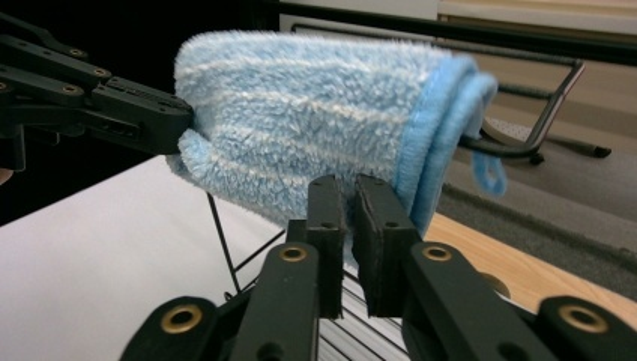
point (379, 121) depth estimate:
12.3 cm
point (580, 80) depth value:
105.1 cm
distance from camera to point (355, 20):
110.3 cm
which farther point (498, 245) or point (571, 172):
point (571, 172)
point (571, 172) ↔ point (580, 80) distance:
62.6 cm
